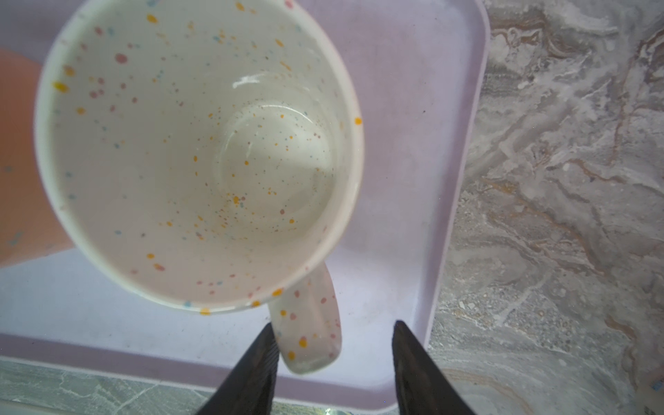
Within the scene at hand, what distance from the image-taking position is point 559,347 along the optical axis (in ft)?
0.583

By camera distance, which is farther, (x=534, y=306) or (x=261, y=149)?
(x=534, y=306)

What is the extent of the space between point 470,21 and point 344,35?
0.264 ft

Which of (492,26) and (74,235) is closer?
(74,235)

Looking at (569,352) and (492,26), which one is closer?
(492,26)

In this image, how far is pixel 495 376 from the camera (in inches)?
7.02

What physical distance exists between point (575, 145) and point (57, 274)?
37.1 centimetres

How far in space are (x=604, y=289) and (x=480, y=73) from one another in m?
0.179

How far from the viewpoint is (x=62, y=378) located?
0.169 meters

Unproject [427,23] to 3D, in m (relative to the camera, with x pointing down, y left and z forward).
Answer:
(-0.109, -0.062, 0.152)

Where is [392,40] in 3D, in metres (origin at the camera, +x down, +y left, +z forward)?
(-0.099, -0.039, 0.152)

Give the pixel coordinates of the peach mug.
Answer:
[21,161]

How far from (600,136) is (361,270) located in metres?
0.191

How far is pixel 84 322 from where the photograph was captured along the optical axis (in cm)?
16.3

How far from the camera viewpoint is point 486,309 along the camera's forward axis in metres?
0.174

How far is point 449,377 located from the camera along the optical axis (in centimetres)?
17.7

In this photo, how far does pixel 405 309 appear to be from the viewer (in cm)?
16.8

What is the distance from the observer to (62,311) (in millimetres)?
161
